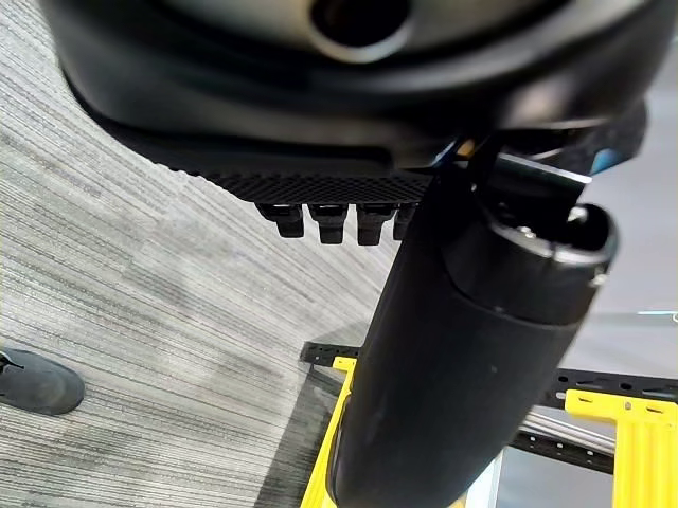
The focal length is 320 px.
Prompt: Of the surface at 406,75 and the surface at 55,271, which lies nearer to the camera? Tell me briefly.
Response: The surface at 406,75 is closest.

Prompt: Of the surface at 36,301 and the surface at 321,300, which lies nearer to the camera? Tell me briefly.
Response: The surface at 36,301 is closest.

Prompt: Of the surface at 19,196 and the surface at 446,363, which lies nearer to the camera? Tell me briefly.
Response: The surface at 446,363 is closest.

Prompt: The surface at 180,246 is how far from the surface at 19,196? Roughly is fine. Tell me briefly.
Response: Roughly 21 centimetres in a straight line.

Prompt: Depth of the surface at 180,246 from the viewer? Roughly is fine. Tell me briefly.
Response: Roughly 56 centimetres.

